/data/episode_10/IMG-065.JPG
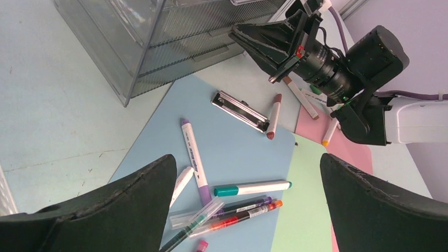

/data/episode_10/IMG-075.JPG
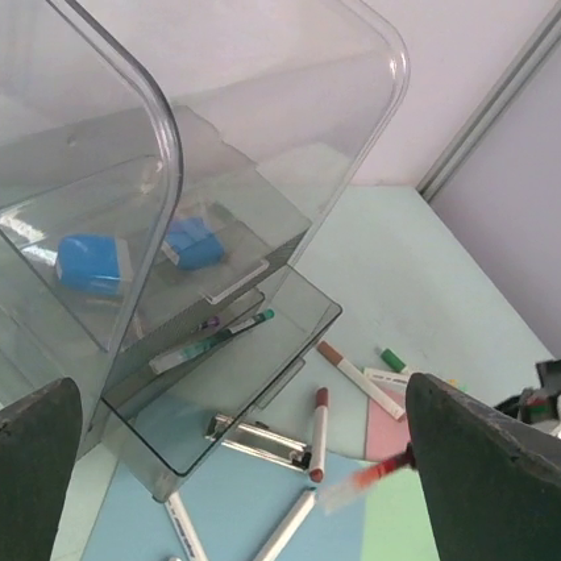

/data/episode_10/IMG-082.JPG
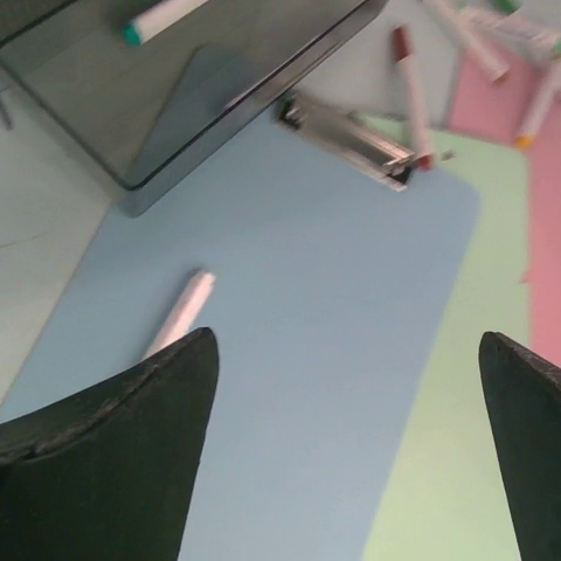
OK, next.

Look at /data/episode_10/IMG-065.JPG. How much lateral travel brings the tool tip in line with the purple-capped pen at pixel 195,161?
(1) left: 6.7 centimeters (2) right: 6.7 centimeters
1

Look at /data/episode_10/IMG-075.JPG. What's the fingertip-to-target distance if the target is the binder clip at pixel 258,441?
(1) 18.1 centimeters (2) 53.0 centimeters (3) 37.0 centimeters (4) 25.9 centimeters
3

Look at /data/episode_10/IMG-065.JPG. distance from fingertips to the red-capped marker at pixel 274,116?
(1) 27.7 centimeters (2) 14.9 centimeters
1

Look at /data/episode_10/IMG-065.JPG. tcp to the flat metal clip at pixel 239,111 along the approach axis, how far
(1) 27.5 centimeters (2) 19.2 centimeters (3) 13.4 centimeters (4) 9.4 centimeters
2

